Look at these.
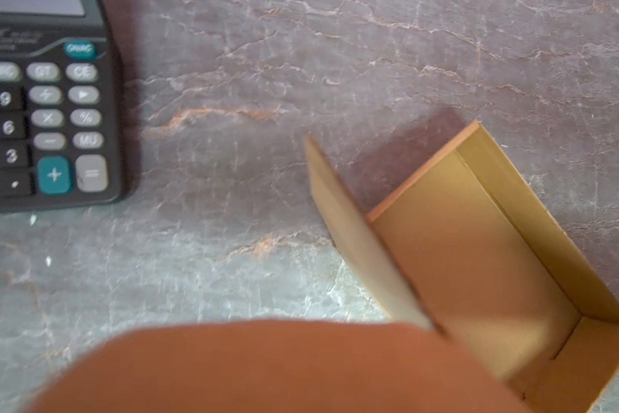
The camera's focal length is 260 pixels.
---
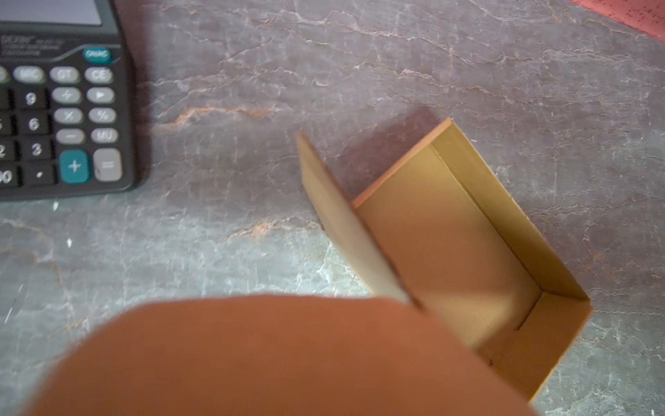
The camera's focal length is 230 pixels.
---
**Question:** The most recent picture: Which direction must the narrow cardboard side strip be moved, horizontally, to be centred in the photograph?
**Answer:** left

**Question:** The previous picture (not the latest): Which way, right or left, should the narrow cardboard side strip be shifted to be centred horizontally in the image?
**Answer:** left

